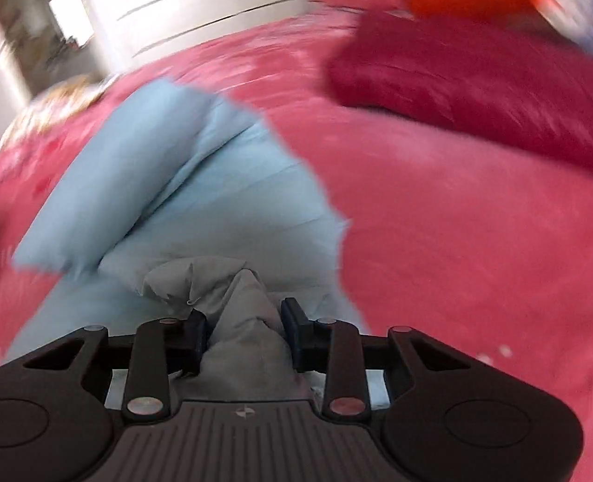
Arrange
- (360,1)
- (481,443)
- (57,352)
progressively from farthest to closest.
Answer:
(360,1) → (57,352) → (481,443)

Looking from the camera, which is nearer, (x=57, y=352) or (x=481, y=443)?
(x=481, y=443)

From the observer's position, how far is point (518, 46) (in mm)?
351

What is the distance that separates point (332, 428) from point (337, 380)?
1.6 centimetres

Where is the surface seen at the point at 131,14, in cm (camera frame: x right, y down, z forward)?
(-111.5, -159.2, 182.1)

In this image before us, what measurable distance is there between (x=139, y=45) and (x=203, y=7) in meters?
0.536

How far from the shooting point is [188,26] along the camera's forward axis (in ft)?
6.613

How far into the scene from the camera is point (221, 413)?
0.055m

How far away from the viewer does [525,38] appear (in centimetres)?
36.8

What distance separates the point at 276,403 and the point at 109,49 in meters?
3.031

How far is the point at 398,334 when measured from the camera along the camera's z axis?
0.089 m

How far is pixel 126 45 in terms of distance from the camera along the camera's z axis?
195.7cm

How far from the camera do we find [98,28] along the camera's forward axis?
206.0cm

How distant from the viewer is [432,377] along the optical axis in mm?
66

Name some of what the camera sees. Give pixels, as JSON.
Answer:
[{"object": "pale blue padded coat", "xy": [194, 188]}, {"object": "pink bed", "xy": [477, 254]}]

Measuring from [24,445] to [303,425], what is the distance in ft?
0.159

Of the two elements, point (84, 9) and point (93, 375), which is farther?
point (84, 9)

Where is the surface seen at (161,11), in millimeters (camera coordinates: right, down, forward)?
(-899, -1607, 1882)
